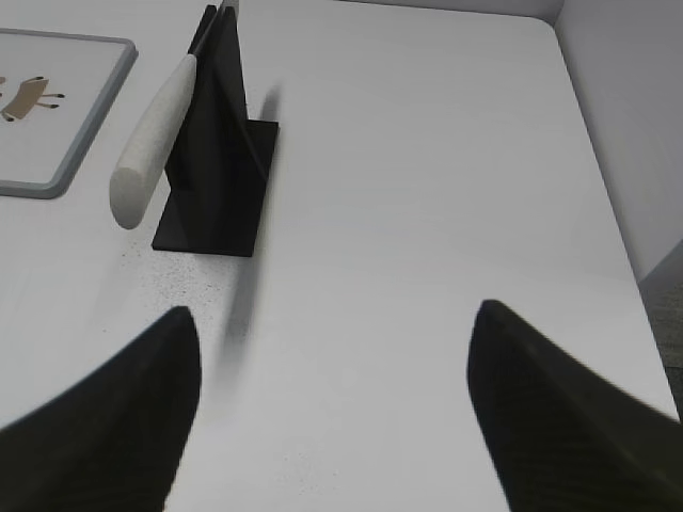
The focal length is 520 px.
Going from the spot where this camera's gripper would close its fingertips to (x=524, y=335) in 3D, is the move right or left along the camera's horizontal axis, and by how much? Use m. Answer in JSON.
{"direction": "right", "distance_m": 0.036}

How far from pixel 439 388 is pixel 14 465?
317 mm

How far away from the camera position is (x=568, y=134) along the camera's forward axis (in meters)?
0.516

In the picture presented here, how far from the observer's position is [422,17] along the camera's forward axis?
630 millimetres

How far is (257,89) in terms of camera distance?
21.03 inches

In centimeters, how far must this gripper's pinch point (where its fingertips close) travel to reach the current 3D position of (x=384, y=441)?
23.6

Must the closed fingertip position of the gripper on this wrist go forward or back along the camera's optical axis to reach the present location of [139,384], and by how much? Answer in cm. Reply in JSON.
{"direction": "back", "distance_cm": 3.5}

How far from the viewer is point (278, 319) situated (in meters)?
0.378

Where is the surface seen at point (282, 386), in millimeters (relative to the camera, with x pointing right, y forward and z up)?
(-41, 348, -100)

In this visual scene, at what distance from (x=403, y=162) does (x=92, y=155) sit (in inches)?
10.99

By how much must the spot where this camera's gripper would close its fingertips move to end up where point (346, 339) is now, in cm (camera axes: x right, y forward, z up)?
(0.3, 25.0, -4.8)

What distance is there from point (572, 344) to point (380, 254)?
0.154m

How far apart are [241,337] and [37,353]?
13.4 cm

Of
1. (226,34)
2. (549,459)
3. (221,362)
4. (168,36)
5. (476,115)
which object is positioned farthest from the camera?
(168,36)

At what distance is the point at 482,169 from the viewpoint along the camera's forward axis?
48.2cm

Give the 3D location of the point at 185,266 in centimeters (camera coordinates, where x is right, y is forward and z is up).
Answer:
(-12.1, 40.1, -2.3)

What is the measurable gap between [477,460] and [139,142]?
0.272 m

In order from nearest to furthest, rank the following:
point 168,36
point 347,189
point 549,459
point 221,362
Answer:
point 549,459
point 221,362
point 347,189
point 168,36

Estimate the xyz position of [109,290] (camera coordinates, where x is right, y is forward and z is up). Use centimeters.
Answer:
(-17.1, 38.5, -4.0)

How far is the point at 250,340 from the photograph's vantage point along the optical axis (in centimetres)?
36.7

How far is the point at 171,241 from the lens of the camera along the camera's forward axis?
0.409 metres

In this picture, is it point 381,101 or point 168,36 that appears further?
point 168,36

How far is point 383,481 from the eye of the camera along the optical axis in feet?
1.040

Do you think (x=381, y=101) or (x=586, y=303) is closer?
(x=586, y=303)

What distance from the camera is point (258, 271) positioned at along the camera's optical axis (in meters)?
0.402

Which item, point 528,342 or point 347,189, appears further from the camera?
point 347,189

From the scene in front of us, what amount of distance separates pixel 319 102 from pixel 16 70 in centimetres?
30.2
